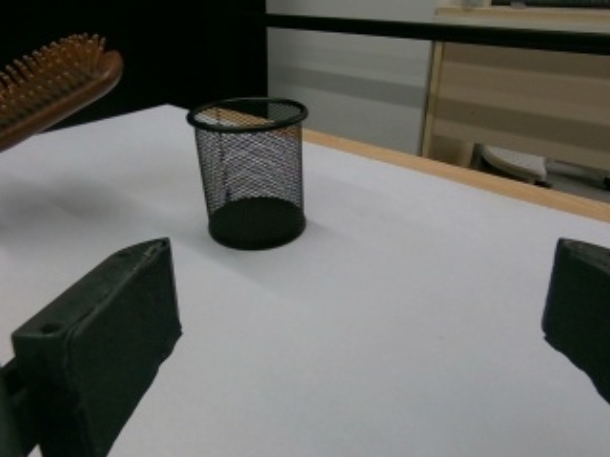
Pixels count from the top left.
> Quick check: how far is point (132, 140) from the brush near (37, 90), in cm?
23.9 centimetres.
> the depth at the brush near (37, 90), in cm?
31.9 centimetres.
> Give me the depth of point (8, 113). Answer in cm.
32.0 centimetres.
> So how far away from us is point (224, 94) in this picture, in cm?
156.6 centimetres.
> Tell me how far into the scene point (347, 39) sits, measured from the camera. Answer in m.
1.526 metres.
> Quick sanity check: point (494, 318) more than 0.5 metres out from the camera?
No.
